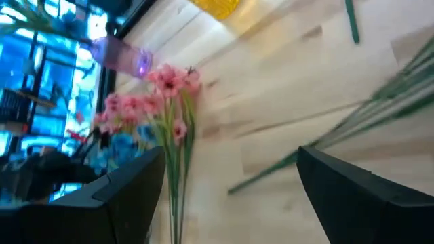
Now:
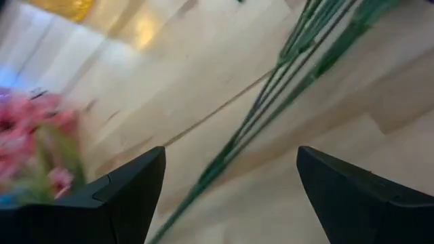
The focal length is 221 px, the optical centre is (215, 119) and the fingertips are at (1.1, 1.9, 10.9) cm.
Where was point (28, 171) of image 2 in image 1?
[164, 115]
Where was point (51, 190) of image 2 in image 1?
[173, 132]
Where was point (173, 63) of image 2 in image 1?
[287, 72]
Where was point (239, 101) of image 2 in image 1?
[330, 115]
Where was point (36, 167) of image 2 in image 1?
[170, 114]
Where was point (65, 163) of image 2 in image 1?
[185, 118]
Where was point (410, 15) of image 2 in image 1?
out of view
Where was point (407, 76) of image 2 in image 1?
out of view
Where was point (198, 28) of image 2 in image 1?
[315, 53]
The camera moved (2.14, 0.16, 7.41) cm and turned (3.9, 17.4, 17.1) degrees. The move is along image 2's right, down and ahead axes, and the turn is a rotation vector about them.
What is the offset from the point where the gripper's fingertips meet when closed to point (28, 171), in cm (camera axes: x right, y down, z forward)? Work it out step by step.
Match in image 1: (164, 115)
Lens distortion: small
Without the rotation = (164, 115) rotated by (-3.9, -17.4, -17.1) degrees = (90, 159)
Parallax in x = 90 - 28 = 62 px
Pixels from centre = 90 - 215 = -125 px
Depth = (focal length × move right - pixels from centre × move ahead) / parallax = (221 × 2.14 - (-125) × 7.41) / 62 = (472.94 - (-926.25)) / 62 = 1399.19 / 62 = 22.6 cm
Right of the camera ≈ -19.4 cm
Down from the camera ≈ 5.4 cm
From the fingertips = (right, down, depth) - fingertips = (-19.4, 5.4, 22.6) - (1.1, 1.9, 10.9) = (-20.5, 3.5, 11.7) cm
Would the fingertips close on that exact spot? no
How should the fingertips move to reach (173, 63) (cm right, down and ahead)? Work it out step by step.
Match in image 1: (287, 72)
Lens distortion: small
Without the rotation = (287, 72) rotated by (-3.9, -17.4, -17.1) degrees = (204, 81)
Parallax in x = 204 - 173 = 31 px
Pixels from centre = 204 - 215 = -11 px
Depth = (focal length × move right - pixels from centre × move ahead) / parallax = (221 × 2.14 - (-11) × 7.41) / 31 = (472.94 - (-81.51)) / 31 = 554.45 / 31 = 17.9 cm
Right of the camera = (x - centre x) × depth / focal length = (173 - 215) × 17.9 / 221 = -3.4 cm
Down from the camera = (y - centre y) × depth / focal length = (63 - 119) × 17.9 / 221 = -4.5 cm
From the fingertips = (right, down, depth) - fingertips = (-3.4, -4.5, 17.9) - (1.1, 1.9, 10.9) = (-4.5, -6.4, 7.0) cm
Would the fingertips close on that exact spot? no
